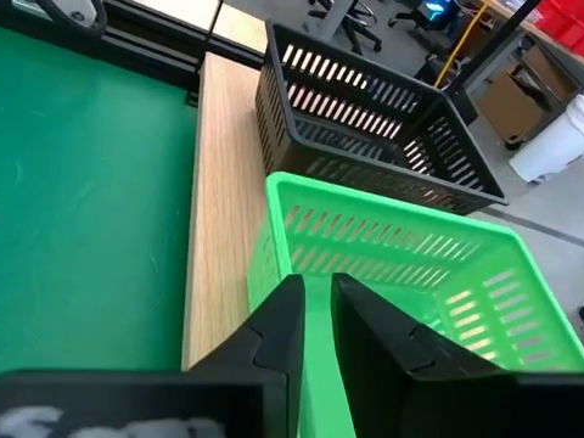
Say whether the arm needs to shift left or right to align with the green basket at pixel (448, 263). Right, as far as I can tell.
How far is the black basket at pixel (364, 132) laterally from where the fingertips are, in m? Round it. Roughly 0.06 metres right.
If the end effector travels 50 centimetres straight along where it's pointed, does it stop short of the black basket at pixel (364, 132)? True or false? false
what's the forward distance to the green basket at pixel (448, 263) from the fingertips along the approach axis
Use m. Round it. Approximately 0.10 metres.
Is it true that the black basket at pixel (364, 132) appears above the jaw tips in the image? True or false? True.
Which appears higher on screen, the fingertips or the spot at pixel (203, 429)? In the photo, the fingertips appear higher than the spot at pixel (203, 429).
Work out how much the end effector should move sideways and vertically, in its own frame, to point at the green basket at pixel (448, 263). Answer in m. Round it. Move 0.08 metres right and 0.04 metres down.
